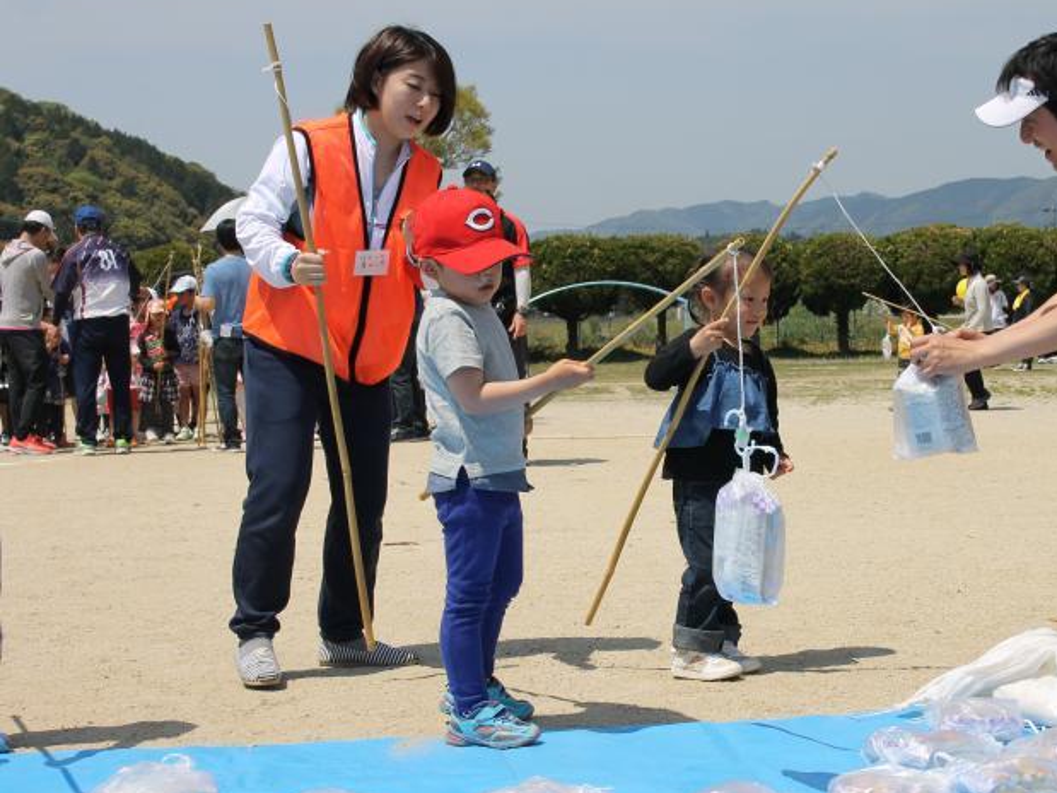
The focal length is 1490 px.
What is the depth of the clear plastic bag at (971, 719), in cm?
436.7
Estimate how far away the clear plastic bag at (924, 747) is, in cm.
409.8
